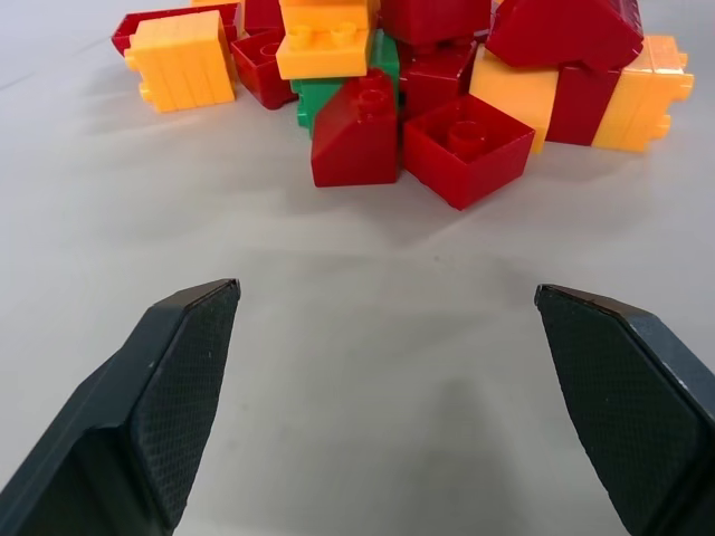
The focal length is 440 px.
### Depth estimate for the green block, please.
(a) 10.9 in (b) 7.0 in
b

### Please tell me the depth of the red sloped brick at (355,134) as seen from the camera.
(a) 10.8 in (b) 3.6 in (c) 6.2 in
c

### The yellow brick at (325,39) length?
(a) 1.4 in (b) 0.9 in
a

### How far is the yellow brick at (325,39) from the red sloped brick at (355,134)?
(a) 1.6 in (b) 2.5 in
a

